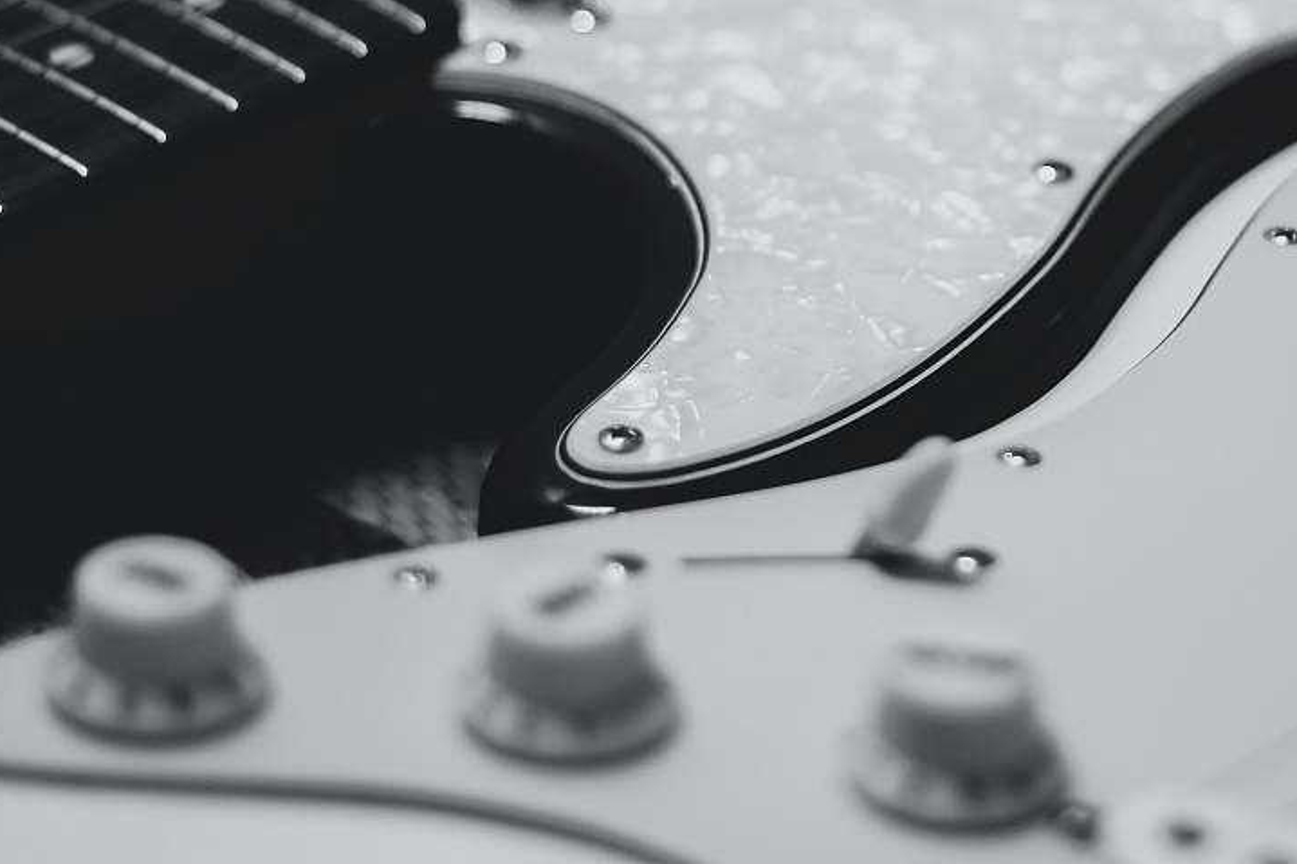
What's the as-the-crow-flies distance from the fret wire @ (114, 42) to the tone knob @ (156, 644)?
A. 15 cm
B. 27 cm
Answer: A.
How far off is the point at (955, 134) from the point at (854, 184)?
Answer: 2 cm
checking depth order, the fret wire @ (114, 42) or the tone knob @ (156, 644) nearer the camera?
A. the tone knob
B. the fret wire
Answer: A.
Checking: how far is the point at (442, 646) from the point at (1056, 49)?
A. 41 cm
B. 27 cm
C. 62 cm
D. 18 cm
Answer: D.
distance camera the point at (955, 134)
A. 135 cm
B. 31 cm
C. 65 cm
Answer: C.
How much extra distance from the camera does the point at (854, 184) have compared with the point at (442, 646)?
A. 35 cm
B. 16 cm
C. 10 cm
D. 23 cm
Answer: C.
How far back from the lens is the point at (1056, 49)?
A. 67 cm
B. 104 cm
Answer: A.
